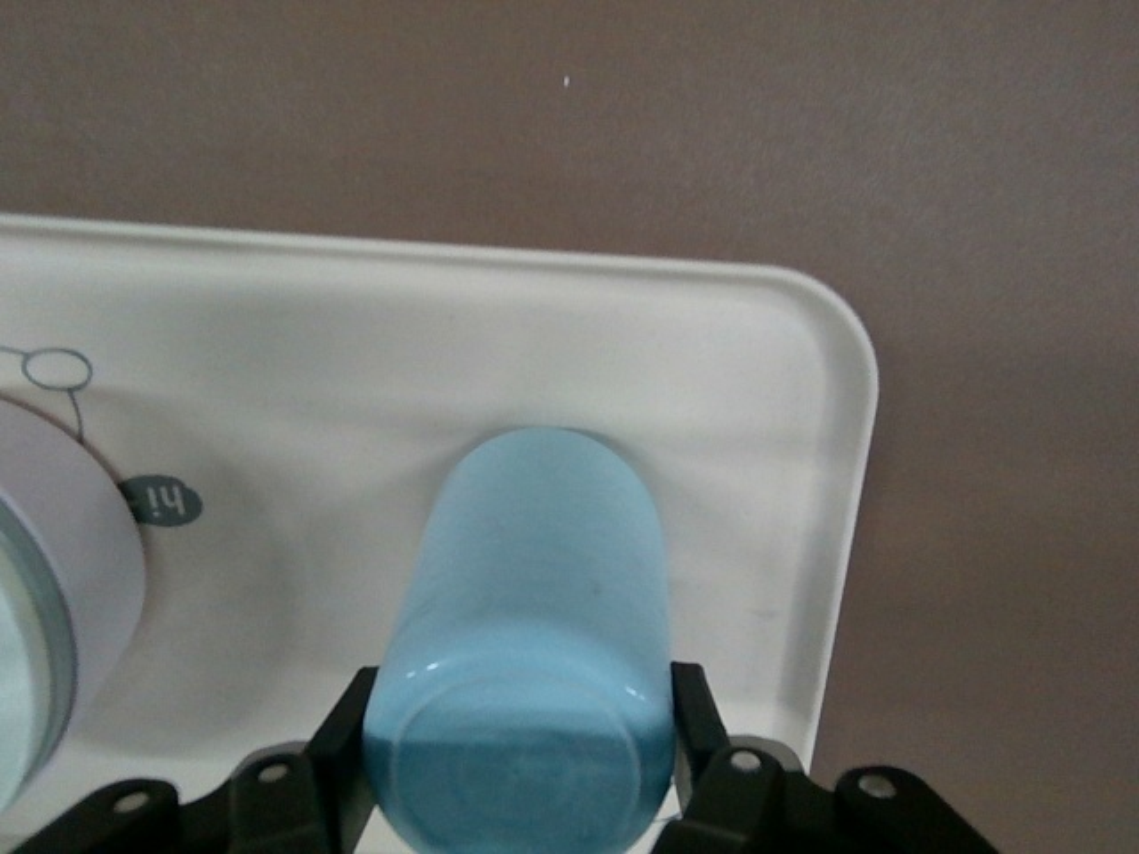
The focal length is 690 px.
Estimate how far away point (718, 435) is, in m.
0.194
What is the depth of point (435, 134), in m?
0.175
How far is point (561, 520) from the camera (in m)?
0.152
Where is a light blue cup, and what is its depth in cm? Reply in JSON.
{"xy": [520, 719], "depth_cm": 11.8}
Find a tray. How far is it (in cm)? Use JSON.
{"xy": [294, 386], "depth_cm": 19.0}
